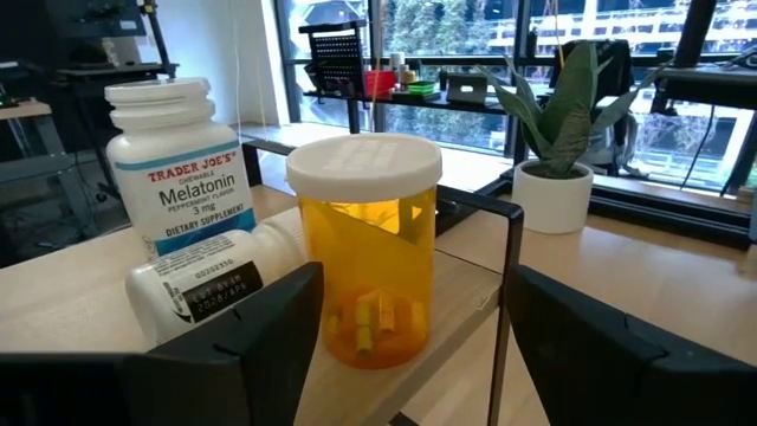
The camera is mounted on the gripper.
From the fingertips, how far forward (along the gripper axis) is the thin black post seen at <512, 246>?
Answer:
Around 2in to go.
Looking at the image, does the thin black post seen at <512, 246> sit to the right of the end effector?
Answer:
Yes.
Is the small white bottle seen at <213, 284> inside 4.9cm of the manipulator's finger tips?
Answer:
No.
